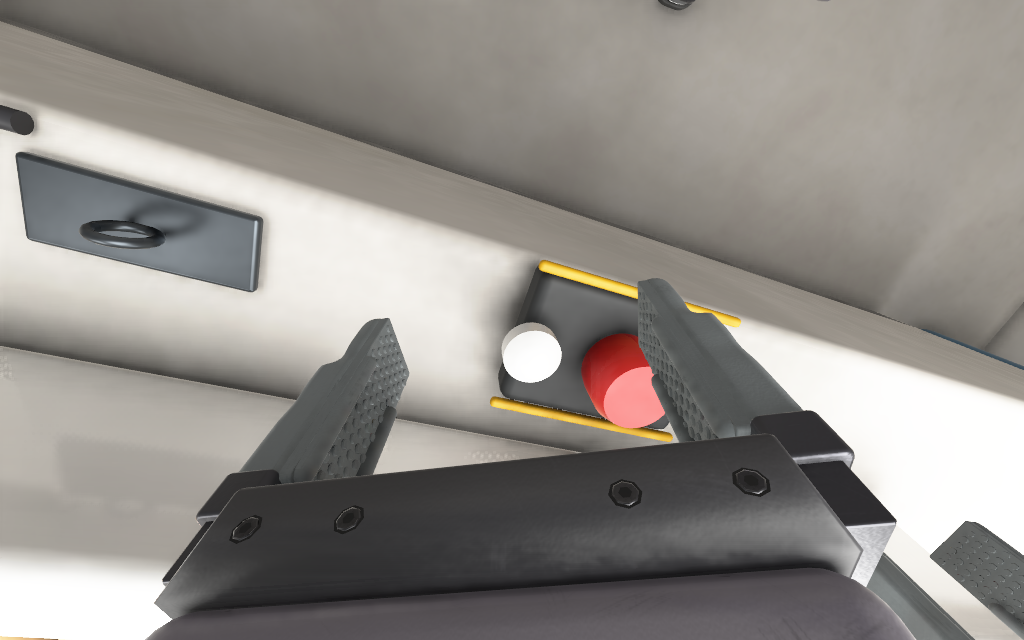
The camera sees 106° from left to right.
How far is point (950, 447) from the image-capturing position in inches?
15.64

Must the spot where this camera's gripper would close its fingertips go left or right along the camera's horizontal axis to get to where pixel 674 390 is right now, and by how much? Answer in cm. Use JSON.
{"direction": "right", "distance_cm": 4.7}

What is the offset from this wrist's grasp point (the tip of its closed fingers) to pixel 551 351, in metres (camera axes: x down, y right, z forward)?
(0.015, 0.022, 0.075)

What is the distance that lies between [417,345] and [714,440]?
0.24 metres

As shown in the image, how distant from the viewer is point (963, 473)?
417 mm

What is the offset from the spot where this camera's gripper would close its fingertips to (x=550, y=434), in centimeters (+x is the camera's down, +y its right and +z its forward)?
(9.4, 3.2, 17.8)

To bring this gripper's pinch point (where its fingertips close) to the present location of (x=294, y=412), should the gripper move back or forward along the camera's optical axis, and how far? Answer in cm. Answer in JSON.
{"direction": "back", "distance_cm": 4.8}

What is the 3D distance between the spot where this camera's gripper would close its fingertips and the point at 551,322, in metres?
0.10

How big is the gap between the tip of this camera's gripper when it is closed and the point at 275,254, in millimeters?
184

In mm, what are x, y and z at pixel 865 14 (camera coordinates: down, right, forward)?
(-687, 795, 870)

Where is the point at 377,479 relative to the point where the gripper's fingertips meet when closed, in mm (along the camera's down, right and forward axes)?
(24, -25, -86)

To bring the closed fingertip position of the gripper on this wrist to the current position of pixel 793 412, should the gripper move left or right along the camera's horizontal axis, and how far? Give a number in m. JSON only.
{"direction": "right", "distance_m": 0.053}

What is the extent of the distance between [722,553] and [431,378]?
264 millimetres

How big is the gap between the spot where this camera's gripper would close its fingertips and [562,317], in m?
0.10

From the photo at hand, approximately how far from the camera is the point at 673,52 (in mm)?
858

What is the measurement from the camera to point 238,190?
23.0 cm

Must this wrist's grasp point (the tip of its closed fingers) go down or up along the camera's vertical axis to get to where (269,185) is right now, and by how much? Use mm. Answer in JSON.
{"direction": "up", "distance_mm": 85}

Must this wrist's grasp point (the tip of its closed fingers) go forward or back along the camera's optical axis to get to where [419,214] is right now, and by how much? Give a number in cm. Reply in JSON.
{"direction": "forward", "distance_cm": 11.3}

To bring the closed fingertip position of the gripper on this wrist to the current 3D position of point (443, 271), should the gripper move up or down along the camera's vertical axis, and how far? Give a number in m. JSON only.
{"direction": "up", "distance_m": 0.037}

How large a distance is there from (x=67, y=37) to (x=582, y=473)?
1.23 meters
